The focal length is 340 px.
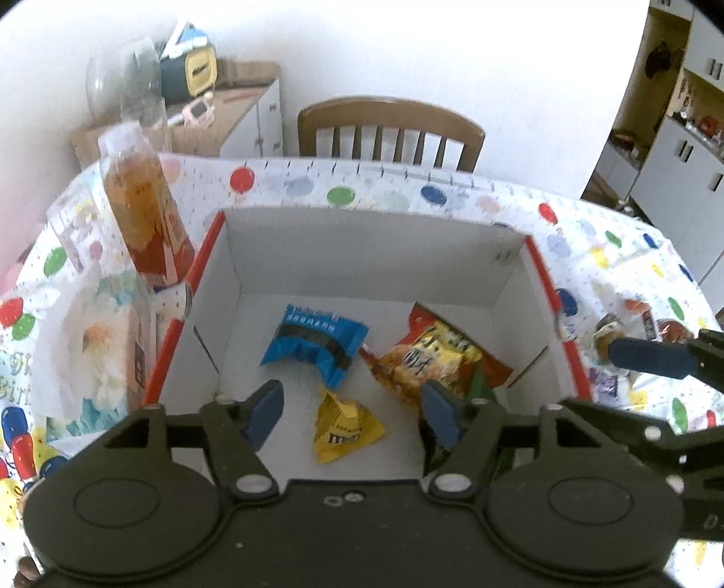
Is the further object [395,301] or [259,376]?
[395,301]

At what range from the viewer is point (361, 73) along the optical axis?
2.890 ft

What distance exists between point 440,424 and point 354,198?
389 mm

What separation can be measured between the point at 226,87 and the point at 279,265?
758 millimetres

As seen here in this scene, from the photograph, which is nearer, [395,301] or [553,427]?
[553,427]

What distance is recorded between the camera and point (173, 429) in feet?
0.288

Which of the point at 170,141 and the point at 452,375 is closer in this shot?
the point at 452,375

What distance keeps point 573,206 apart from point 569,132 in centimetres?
77.3

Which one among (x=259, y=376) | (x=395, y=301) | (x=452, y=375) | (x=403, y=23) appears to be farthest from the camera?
(x=403, y=23)

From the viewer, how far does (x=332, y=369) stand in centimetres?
26.3

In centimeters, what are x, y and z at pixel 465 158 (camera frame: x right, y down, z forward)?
(26.6, -36.4, 73.5)

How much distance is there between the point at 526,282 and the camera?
0.268 metres

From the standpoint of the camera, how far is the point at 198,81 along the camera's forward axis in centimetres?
64.4

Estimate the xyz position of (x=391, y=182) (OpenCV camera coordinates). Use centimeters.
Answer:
(5.3, -18.8, 48.1)

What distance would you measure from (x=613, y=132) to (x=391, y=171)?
290.4cm

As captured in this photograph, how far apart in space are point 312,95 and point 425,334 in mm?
1009

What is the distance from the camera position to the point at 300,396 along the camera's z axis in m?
0.273

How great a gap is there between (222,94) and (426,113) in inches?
20.17

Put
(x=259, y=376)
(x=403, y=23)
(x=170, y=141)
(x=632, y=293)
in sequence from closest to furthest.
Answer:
(x=259, y=376) → (x=632, y=293) → (x=170, y=141) → (x=403, y=23)

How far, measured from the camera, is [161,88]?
58.3 cm

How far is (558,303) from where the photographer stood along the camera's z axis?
0.225m

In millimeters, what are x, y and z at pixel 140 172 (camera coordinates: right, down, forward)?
(-193, -122, 242)

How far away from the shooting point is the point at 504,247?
28.1cm
